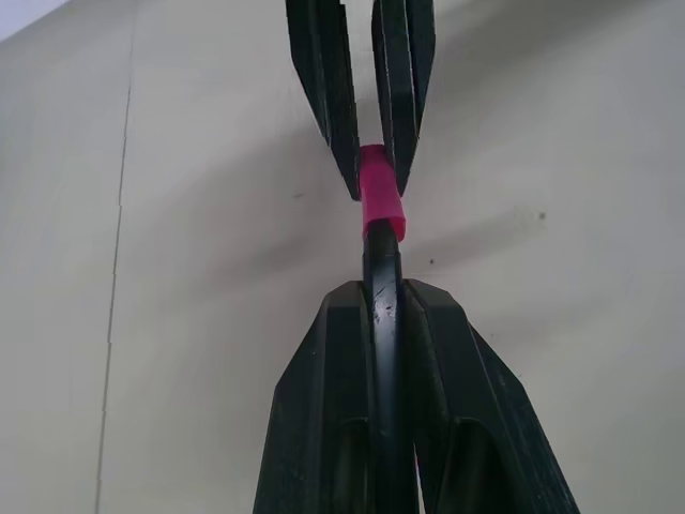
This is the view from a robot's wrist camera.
the depth at the black marker near (381, 281)?
A: 47 millimeters
B: 168 millimeters
C: 89 millimeters

C

Measure the point at (103, 488) to the black marker near (381, 281), straight line.
A: 199 millimeters
B: 123 millimeters
C: 76 millimeters
D: 47 millimeters

A

Are the camera and the point at (365, 425) separated by more than 23 millimeters?
A: Yes
B: No

A

I want the one farther from the camera, the point at (218, 280) or the point at (378, 199).
A: the point at (378, 199)
B: the point at (218, 280)

B

From where the camera is, is the point at (103, 488) the more distant one compared to the point at (349, 371)?
A: No
B: Yes

B

Range to the point at (406, 487)?
A: 69 millimeters
B: 611 millimeters
C: 295 millimeters
D: 143 millimeters

A

Depth reading at the point at (213, 277)?
A: 226 millimeters
B: 159 millimeters

A

